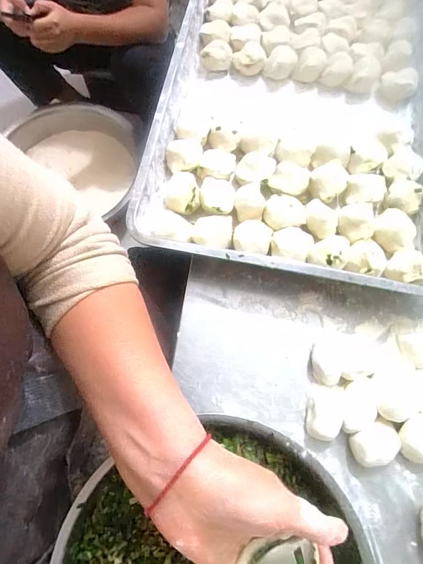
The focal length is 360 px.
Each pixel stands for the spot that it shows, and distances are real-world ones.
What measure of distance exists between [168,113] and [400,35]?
399mm

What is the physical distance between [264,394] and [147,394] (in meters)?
0.211

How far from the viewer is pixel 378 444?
38.0 cm

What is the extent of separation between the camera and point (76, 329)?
25.0cm

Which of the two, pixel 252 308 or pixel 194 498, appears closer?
pixel 194 498

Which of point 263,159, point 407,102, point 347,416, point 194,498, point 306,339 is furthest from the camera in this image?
point 407,102

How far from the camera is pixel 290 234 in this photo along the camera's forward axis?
455 millimetres

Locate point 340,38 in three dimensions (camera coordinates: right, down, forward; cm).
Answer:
(20.3, -38.6, 58.0)

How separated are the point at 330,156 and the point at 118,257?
0.354 meters

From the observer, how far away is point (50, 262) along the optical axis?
263 millimetres

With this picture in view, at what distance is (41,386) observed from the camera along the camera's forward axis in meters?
0.259

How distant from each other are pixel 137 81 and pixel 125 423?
56.17 inches

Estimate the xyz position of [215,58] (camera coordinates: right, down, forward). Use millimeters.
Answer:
(6, -349, 563)

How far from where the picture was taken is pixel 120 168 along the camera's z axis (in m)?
1.441

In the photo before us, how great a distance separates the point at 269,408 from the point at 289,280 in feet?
0.517

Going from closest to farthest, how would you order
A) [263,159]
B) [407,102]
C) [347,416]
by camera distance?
[347,416] < [263,159] < [407,102]

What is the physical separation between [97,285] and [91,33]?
3.214 feet

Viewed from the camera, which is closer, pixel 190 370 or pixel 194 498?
pixel 194 498

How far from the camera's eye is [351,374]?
40.6 cm

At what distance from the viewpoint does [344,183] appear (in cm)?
47.5

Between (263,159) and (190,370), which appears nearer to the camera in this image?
(190,370)

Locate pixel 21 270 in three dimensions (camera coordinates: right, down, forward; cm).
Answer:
(-14.3, -0.8, 26.1)

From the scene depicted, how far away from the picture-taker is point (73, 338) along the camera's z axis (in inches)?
9.90
